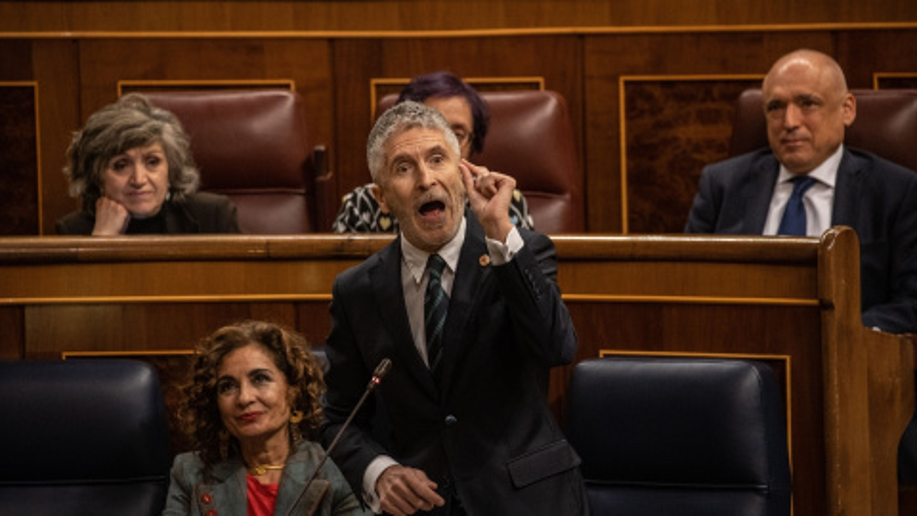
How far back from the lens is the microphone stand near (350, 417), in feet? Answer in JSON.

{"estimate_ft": 14.6}

